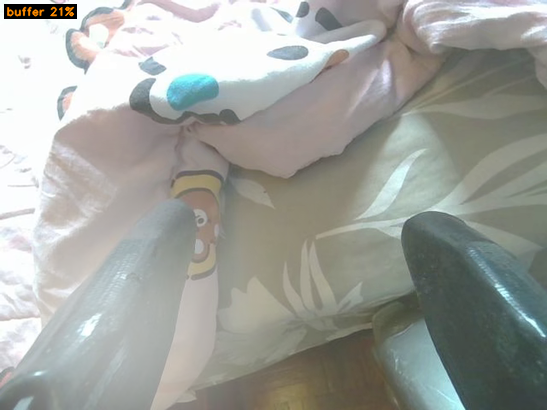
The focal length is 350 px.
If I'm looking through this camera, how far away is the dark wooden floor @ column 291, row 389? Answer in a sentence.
It's 59.7 cm away.
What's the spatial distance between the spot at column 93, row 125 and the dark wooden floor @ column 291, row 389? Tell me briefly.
Estimated: 56.5 cm.
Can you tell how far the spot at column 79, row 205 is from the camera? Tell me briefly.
19.7 cm.
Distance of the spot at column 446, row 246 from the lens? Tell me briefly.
Roughly 7.8 cm from the viewpoint.
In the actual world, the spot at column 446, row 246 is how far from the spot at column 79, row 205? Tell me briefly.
Best guess: 19.4 cm.
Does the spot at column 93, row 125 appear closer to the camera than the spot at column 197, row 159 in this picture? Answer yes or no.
Yes
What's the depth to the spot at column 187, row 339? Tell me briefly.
23.2 cm, roughly.
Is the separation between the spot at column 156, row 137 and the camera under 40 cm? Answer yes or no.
Yes
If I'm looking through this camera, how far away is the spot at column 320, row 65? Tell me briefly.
Somewhere near 21.0 cm.
